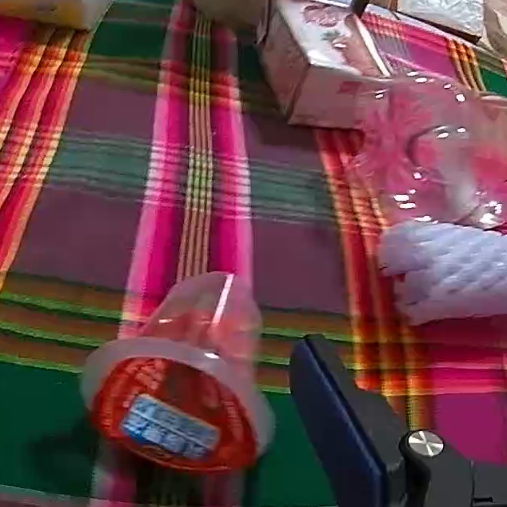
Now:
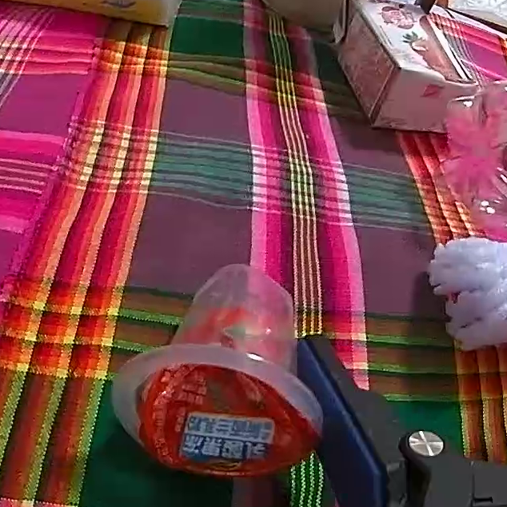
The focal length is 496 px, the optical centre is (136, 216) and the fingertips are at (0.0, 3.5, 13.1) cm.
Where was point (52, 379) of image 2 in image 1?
out of view
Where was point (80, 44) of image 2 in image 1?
[2, 48]
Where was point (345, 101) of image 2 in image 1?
[262, 99]
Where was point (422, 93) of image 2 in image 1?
[338, 90]
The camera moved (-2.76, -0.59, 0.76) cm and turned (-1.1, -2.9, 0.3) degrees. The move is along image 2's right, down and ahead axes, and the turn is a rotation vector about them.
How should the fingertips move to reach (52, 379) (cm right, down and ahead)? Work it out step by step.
Match in image 1: out of view, so can't triangulate
Depth ≈ 12.0 cm
Right of the camera ≈ -2.1 cm
Down from the camera ≈ 4.1 cm
Offset = (right, down, depth) - fingertips = (-2.1, 4.1, 12.0) - (0.0, 3.5, 13.1) = (-2.1, 0.6, -1.1) cm
Is that point where the fingertips would close? maybe
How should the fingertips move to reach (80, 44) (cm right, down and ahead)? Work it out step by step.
Match in image 1: (2, 48)
Lens distortion: too large to triangulate
Depth ≈ 21.6 cm
Right of the camera ≈ -2.6 cm
Down from the camera ≈ -7.9 cm
Offset = (right, down, depth) - fingertips = (-2.6, -7.9, 21.6) - (0.0, 3.5, 13.1) = (-2.6, -11.4, 8.5) cm
Is that point where the fingertips would close? no
